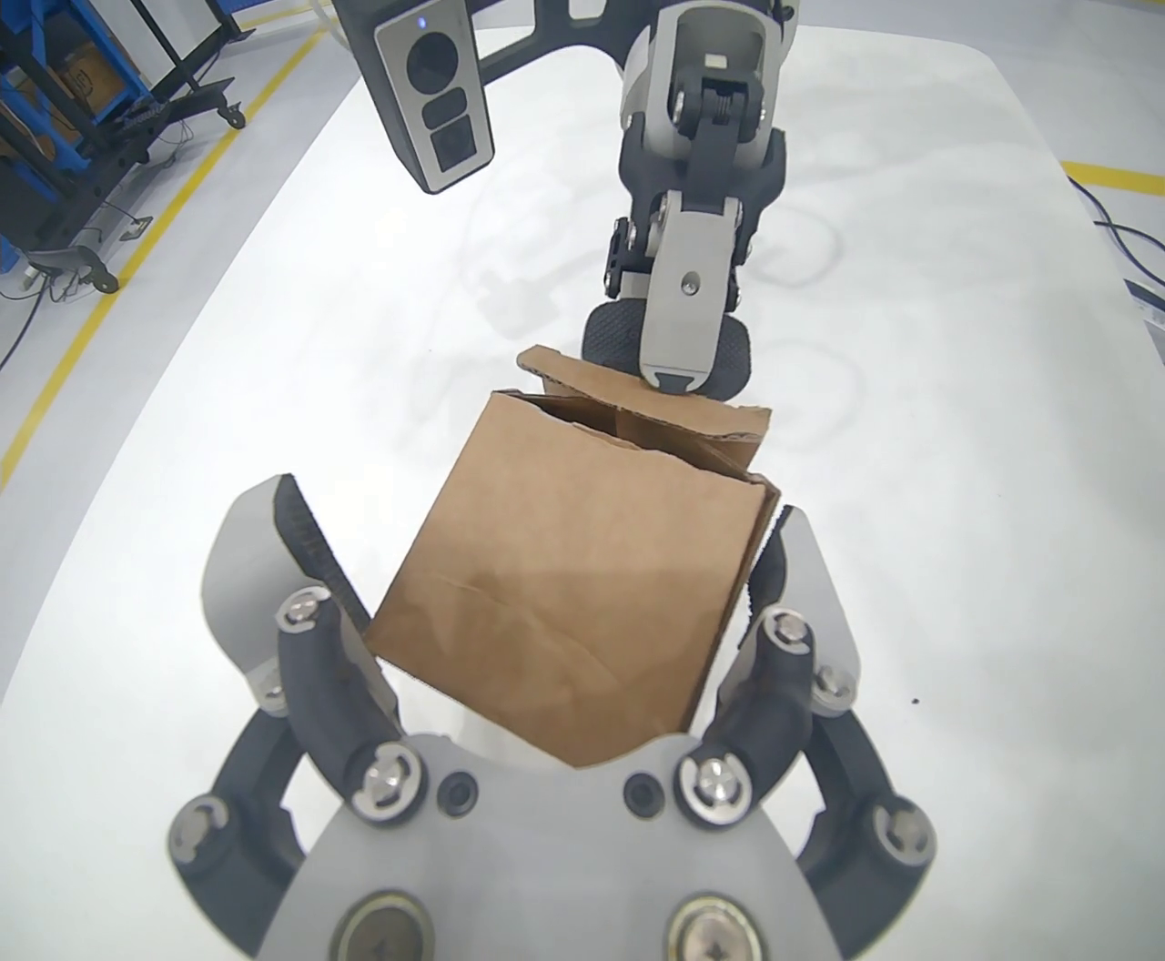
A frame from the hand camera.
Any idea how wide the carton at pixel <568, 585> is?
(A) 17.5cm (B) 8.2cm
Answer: (B)
